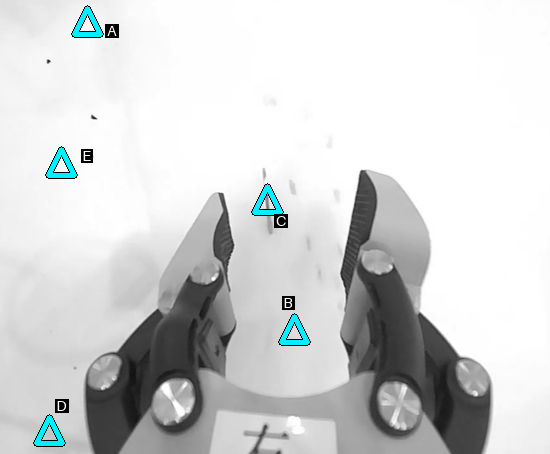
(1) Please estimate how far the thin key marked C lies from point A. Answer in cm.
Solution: 15.3 centimetres.
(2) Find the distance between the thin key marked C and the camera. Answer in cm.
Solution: 16.3 centimetres.
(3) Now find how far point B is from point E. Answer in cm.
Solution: 15.4 centimetres.
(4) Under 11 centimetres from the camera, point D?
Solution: Nope.
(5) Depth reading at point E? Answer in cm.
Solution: 15.9 centimetres.
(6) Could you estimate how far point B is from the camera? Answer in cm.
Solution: 16.2 centimetres.
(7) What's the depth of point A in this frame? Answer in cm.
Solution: 16.3 centimetres.
